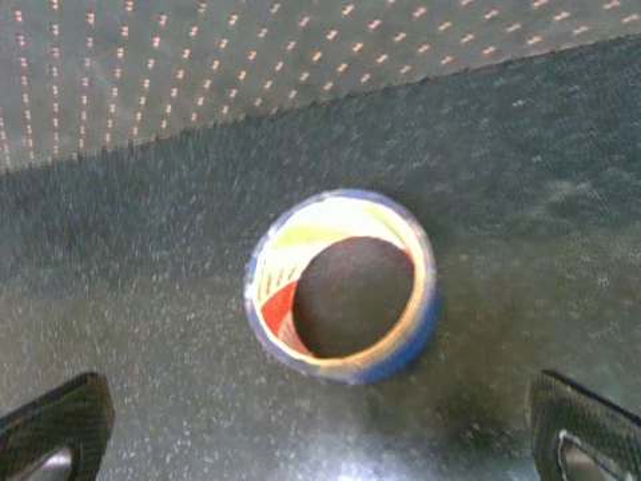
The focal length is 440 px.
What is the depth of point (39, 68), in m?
0.280
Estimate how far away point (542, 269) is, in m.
0.225
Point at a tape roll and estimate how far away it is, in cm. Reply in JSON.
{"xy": [342, 214], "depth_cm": 23.3}
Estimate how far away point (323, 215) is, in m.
0.232
